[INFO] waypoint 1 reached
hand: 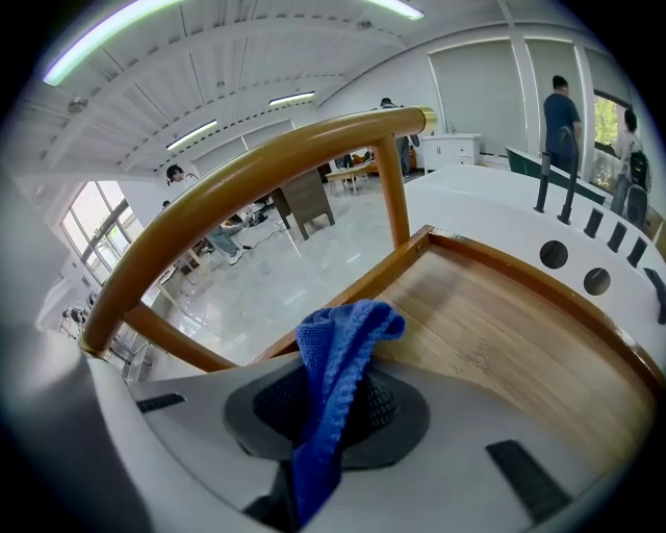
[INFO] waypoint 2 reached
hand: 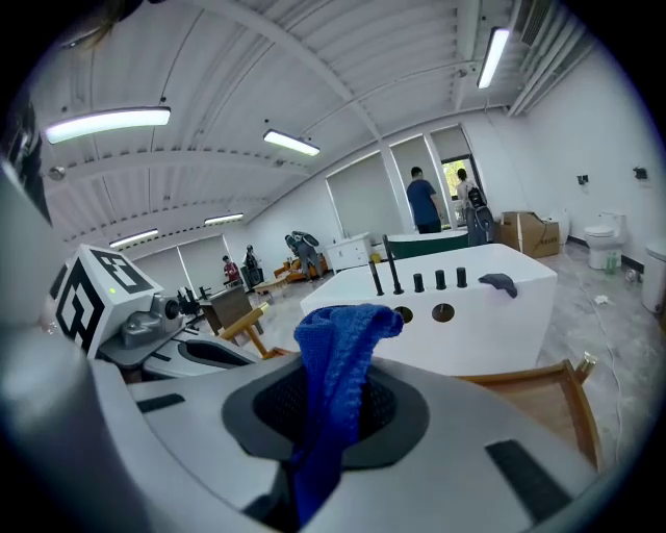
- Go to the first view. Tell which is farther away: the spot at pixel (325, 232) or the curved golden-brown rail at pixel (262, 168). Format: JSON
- {"answer": "spot at pixel (325, 232)"}
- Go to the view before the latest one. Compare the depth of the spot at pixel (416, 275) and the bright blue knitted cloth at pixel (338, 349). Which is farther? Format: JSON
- {"answer": "spot at pixel (416, 275)"}
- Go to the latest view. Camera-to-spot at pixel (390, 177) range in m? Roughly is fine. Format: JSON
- {"answer_m": 3.0}
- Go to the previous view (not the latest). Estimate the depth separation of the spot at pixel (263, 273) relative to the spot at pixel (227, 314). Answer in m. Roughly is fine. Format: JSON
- {"answer_m": 0.3}
